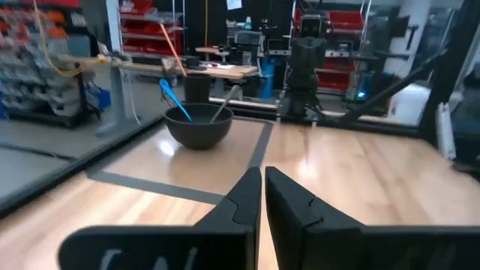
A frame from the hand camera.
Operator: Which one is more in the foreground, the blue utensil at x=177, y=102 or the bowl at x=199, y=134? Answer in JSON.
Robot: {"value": "bowl"}
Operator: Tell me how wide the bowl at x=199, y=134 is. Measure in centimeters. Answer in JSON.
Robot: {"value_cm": 13}
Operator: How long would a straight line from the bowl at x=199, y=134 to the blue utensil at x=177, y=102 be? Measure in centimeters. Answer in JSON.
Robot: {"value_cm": 13}
